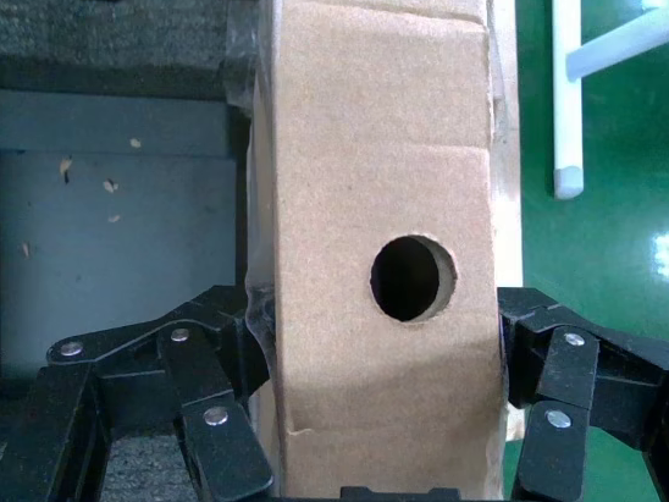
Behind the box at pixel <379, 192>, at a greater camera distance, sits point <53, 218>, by 267 mm.
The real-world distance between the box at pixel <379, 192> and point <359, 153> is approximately 9 mm.
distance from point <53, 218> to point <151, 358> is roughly 320 mm
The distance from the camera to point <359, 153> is 115 mm.
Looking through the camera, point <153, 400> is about 108 mm away.
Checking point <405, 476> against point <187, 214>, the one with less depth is point <405, 476>.
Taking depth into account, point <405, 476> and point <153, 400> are 56 mm apart.
